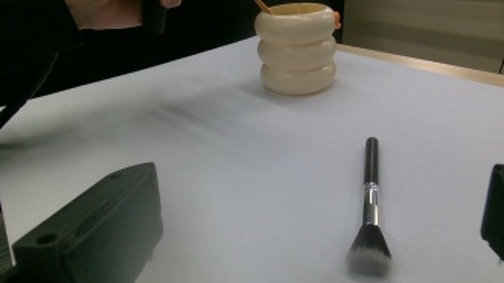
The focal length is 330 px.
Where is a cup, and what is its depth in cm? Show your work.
Position in the image: (296, 47)
Edge pixels: (258, 48), (335, 48)
Apparent size = 335 - 258 = 77 px
Actual size: about 9.8 cm
Distance from the camera = focal length * actual size / apparent size = 330 * 9.8 / 77 = 42.0 cm
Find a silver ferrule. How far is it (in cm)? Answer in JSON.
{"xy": [370, 201], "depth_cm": 23.8}
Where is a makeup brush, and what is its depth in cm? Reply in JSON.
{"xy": [367, 256], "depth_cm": 19.1}
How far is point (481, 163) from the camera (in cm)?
28.0
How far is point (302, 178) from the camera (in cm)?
28.1
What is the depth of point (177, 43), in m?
0.926
